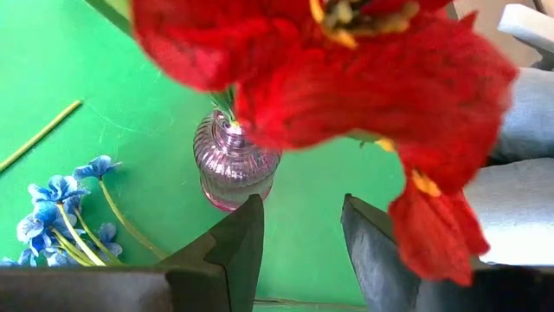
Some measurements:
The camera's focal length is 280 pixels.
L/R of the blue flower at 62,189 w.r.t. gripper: Left.
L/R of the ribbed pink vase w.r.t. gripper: Left.
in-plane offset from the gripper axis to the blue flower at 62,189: Left: 16 centimetres, then down: 3 centimetres.
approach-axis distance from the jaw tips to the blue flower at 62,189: 7 centimetres.
